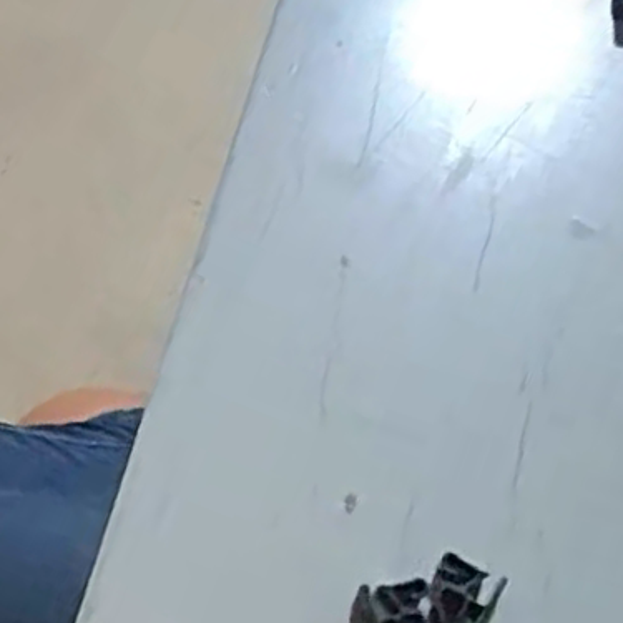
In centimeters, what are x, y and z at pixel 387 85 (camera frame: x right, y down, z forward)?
(2.4, -7.0, 29.2)

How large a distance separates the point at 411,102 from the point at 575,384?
0.097 metres

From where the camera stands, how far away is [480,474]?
0.260m

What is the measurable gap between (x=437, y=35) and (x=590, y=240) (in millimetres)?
81

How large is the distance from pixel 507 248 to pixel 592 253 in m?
0.024

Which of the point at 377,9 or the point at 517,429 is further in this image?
the point at 377,9

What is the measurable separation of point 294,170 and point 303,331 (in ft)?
0.157

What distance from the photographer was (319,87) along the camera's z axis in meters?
0.287

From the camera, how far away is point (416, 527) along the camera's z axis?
26.2cm

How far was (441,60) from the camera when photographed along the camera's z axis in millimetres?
296

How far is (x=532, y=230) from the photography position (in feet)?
0.901

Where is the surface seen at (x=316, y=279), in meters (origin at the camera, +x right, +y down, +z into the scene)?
(0.001, -0.009, 0.267)

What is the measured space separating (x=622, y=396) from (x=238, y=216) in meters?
0.115

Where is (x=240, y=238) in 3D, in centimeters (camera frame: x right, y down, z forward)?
(-2.0, -2.1, 26.8)

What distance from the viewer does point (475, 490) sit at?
259 mm

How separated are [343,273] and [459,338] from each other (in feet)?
0.120

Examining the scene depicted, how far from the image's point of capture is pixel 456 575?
0.232m

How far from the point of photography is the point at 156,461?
0.253 m

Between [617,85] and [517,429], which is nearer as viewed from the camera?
[517,429]

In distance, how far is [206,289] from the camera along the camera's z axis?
0.865 feet
